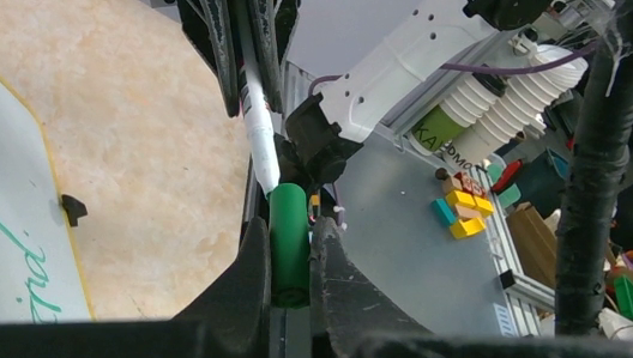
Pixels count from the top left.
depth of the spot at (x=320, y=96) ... 23.7in.
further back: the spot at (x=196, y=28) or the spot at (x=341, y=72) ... The spot at (x=341, y=72).
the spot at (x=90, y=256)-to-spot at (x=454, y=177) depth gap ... 22.1in.
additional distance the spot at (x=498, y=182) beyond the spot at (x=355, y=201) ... 13.4in.
